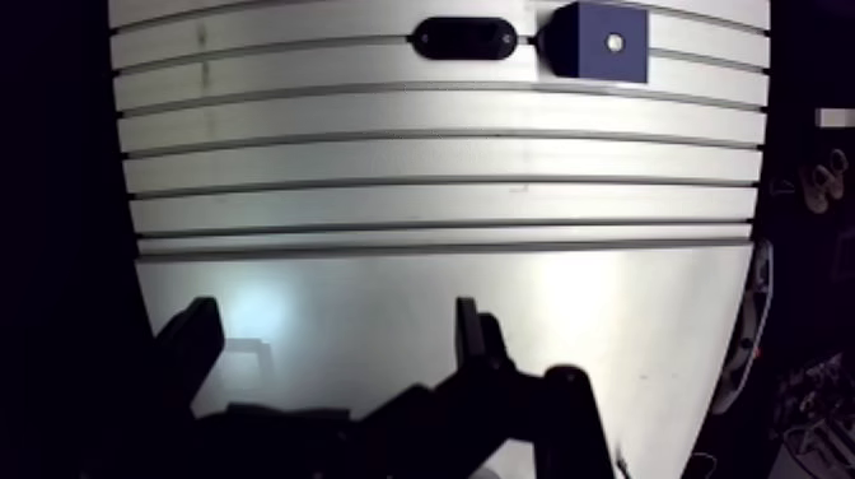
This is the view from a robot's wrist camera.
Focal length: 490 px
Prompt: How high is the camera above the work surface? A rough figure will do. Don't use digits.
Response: Fifty-one centimetres.

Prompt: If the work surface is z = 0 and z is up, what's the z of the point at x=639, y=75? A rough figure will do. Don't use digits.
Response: Seven centimetres.

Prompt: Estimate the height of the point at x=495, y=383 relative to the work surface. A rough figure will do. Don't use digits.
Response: Forty-one centimetres.

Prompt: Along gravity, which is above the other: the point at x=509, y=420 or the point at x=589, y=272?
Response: The point at x=509, y=420.

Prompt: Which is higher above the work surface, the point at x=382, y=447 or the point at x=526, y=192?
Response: The point at x=382, y=447.

